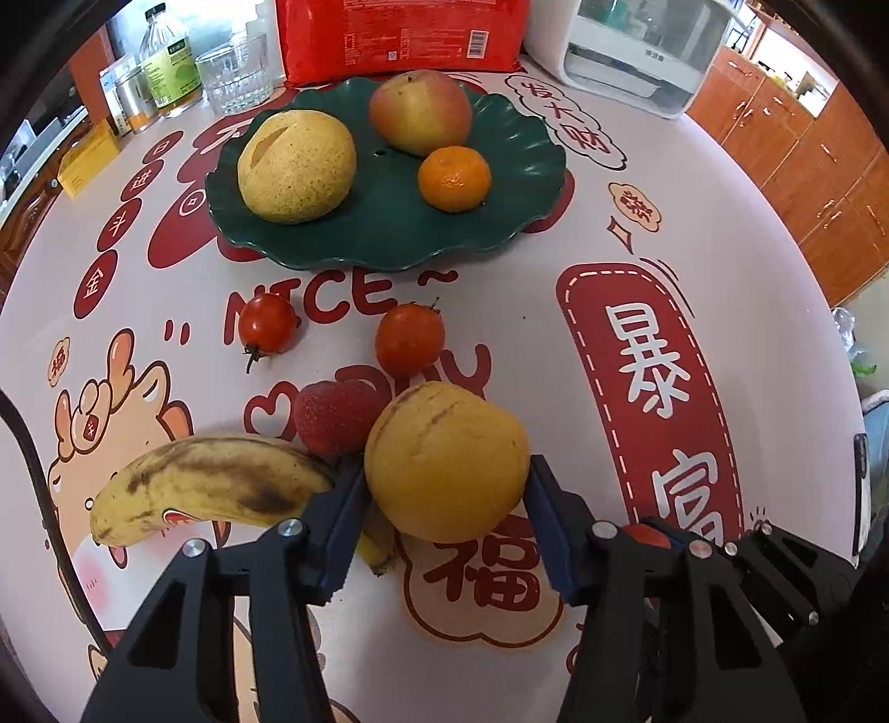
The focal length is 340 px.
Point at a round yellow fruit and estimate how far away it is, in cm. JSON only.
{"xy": [445, 457], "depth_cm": 9.1}
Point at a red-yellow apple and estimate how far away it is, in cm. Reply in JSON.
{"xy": [421, 111], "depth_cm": 15.2}
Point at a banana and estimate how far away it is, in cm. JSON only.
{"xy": [251, 480], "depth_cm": 9.8}
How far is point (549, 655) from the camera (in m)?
0.109
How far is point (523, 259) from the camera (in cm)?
17.9
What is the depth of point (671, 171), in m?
0.255
